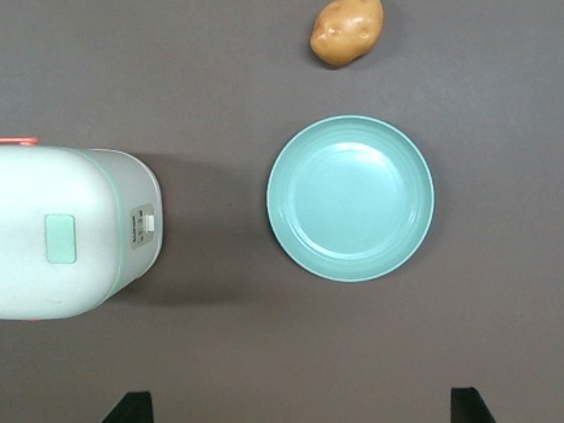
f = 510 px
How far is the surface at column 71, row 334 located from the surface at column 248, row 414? About 25.0 cm, straight-line.
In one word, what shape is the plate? Round
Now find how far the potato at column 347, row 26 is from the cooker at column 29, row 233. Around 37.3 cm.
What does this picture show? Seen from above, a gray surface holds a white appliance with pale green accents, a round turquoise dish and a potato, with two dark gripper tips at the bottom edge.
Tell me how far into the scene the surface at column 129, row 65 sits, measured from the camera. Maybe 62.8 cm.
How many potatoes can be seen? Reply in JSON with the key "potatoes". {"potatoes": 1}
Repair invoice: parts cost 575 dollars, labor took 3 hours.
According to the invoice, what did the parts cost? 575 dollars
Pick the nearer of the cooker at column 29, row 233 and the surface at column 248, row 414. The cooker at column 29, row 233 is closest.
